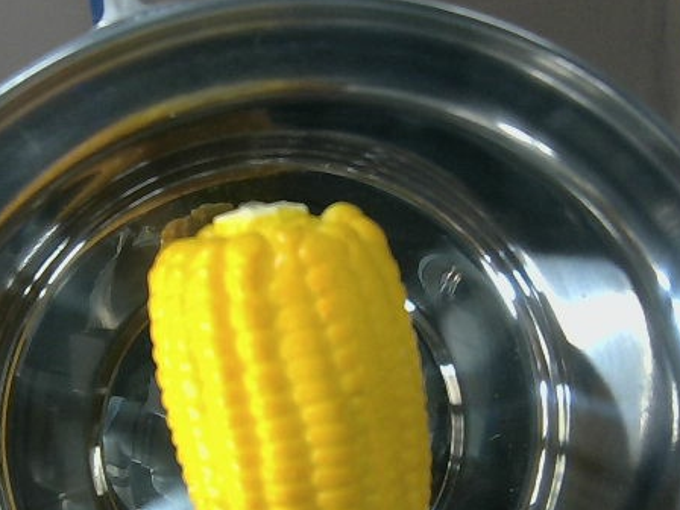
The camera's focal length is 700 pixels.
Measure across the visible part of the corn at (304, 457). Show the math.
True size ≈ 4.7 cm
Endpoints: (189, 484), (427, 430)
Size in pixels = √((427 − 189)² + (484 − 430)²) = 244 px
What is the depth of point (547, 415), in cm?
23.2
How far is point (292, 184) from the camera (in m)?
0.21
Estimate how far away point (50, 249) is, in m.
0.19
